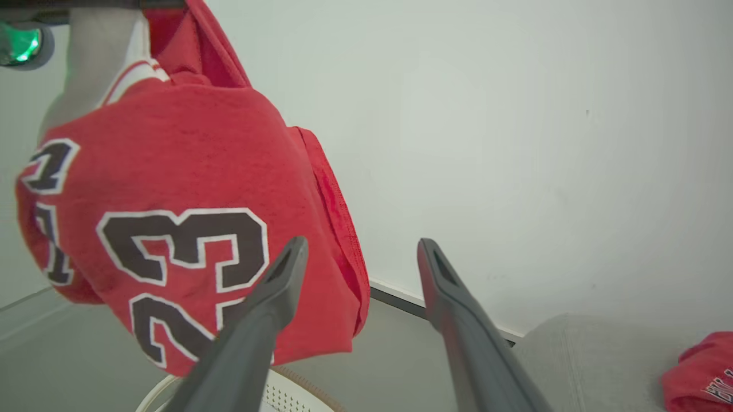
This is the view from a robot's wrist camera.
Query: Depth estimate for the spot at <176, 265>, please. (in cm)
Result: 13.7
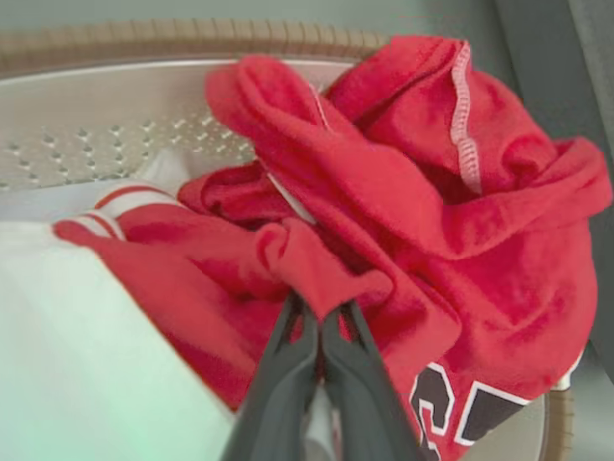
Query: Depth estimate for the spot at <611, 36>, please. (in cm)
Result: 27.0
